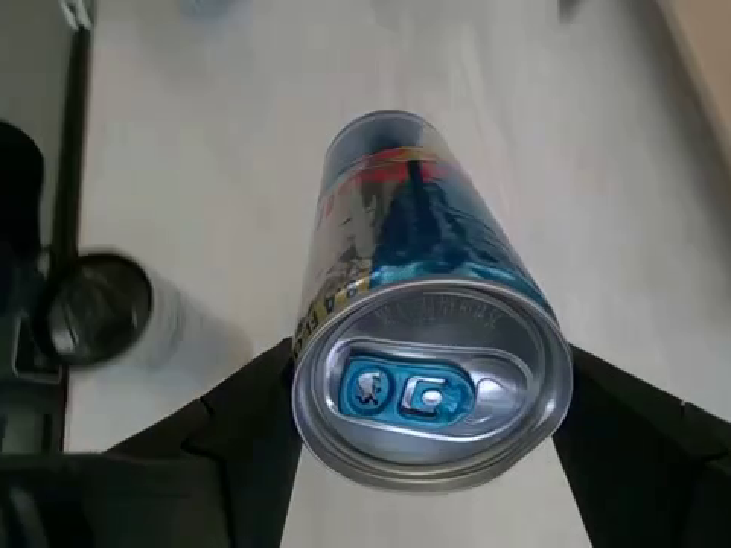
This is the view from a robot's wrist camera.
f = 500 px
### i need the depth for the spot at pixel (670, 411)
7.0 centimeters

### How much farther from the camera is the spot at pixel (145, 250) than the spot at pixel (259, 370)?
30.9 centimeters

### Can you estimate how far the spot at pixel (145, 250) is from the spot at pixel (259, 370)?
34.8 centimeters

